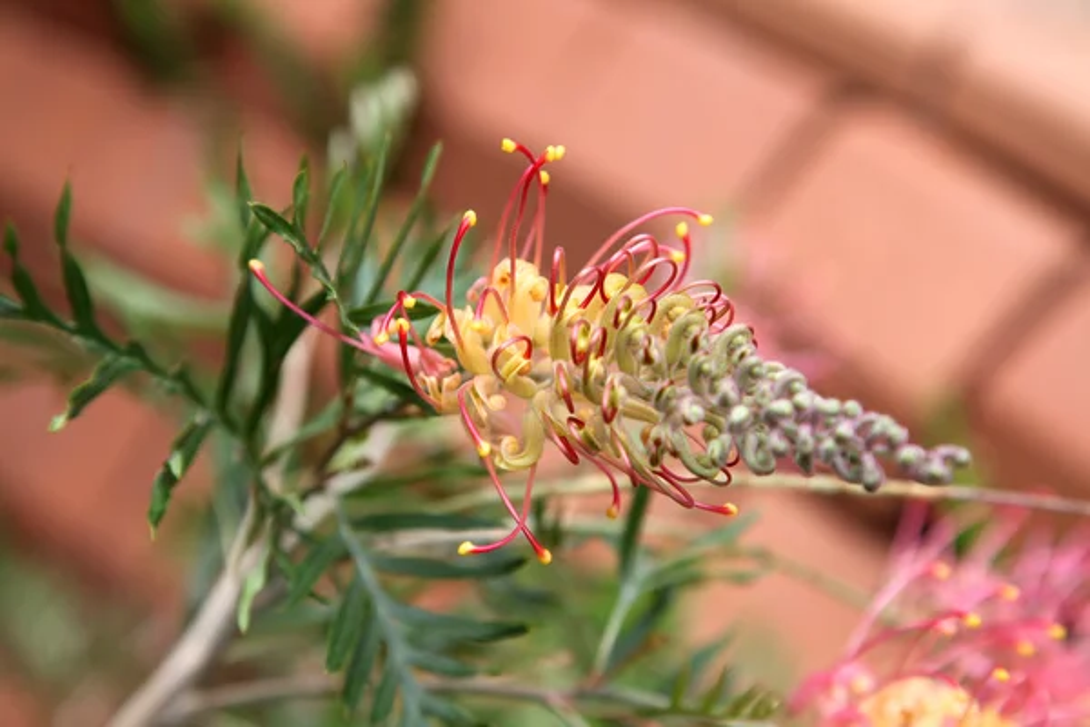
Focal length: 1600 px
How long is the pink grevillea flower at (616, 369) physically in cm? Approx. 12.5 centimetres.
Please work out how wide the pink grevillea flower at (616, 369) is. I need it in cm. Approx. 6.3 centimetres.
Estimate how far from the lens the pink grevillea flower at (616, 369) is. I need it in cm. Approx. 27.6 centimetres.
